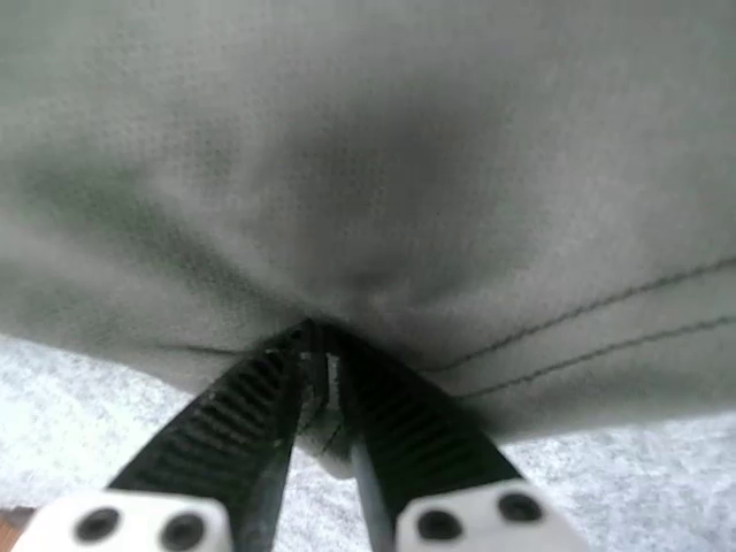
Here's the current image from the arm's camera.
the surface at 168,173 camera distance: 10.7 centimetres
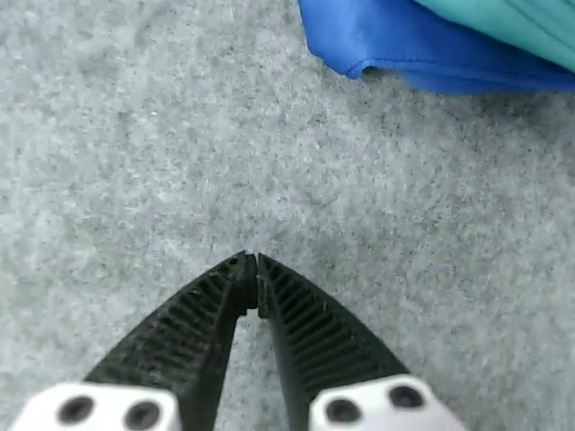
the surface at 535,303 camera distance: 13.9 centimetres
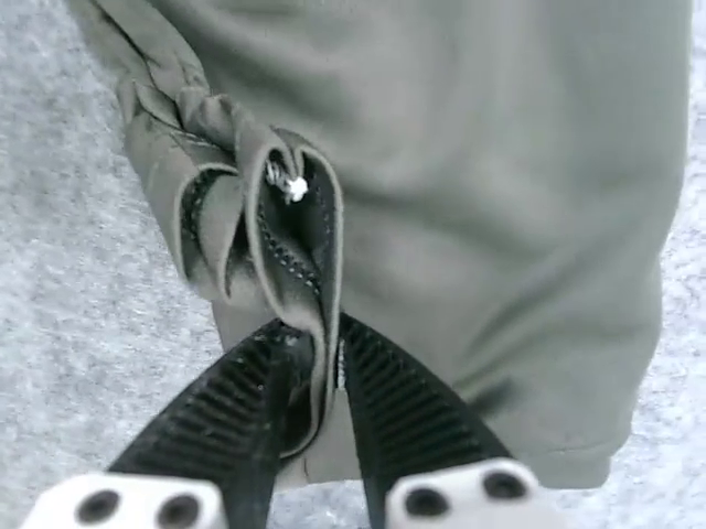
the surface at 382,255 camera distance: 15.4 centimetres
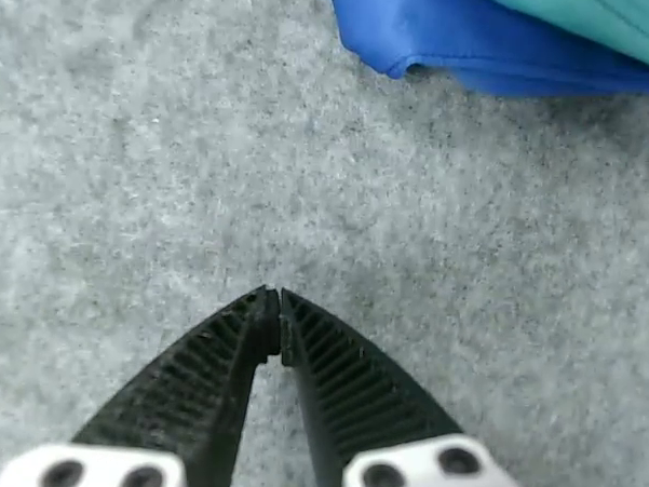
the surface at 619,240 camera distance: 14.7 centimetres
